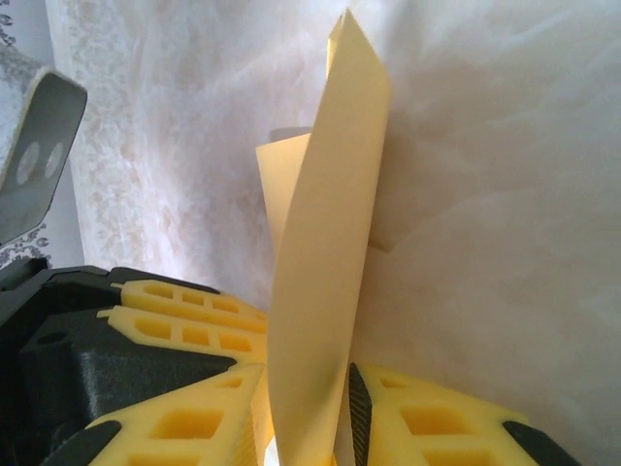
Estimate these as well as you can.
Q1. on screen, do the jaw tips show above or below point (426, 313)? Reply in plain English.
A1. The jaw tips appear below point (426, 313) in the shot.

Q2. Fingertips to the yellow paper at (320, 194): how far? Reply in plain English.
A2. The distance from the fingertips to the yellow paper at (320, 194) is 2.0 inches.

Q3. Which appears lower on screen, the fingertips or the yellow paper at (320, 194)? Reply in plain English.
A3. The fingertips are lower in the shot.

